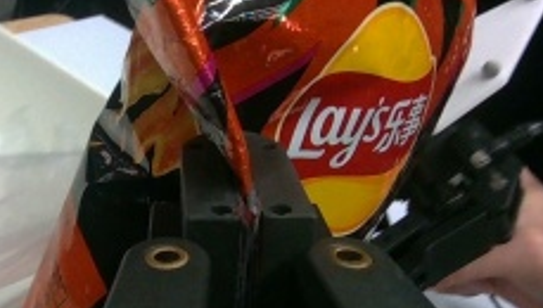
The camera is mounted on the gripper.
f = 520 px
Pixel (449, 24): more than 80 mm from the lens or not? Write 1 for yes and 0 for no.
1
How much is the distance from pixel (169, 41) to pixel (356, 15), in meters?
The distance is about 0.045 m.
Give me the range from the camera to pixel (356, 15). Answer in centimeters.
11.3 cm or so.
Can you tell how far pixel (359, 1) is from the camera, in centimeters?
Looks like 11.3 cm.
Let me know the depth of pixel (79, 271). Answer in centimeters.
It's about 11.8 cm away.
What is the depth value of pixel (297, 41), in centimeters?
It's about 10.6 cm away.
